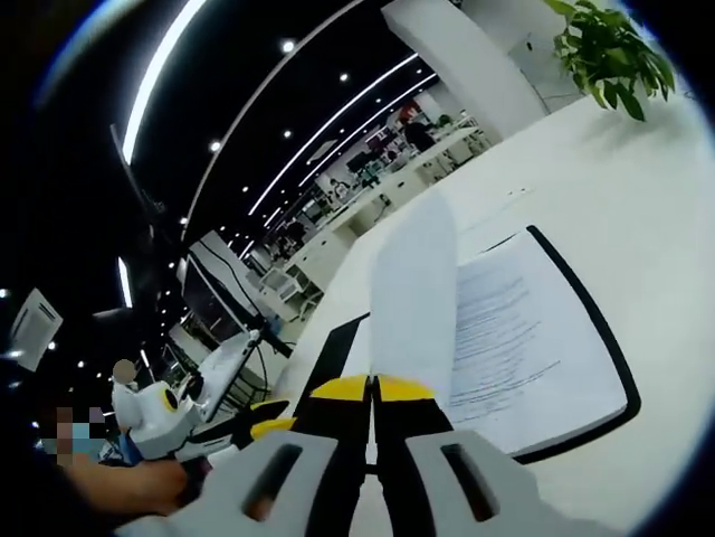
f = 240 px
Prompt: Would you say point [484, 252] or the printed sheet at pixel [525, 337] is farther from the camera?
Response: point [484, 252]

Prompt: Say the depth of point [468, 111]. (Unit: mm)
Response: ~2224 mm

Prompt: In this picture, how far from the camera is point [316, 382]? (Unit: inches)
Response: ~16 in

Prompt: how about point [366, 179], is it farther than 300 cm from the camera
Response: yes

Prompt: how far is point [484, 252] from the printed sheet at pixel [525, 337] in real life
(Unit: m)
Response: ~0.20 m

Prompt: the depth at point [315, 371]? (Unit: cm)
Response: ~45 cm

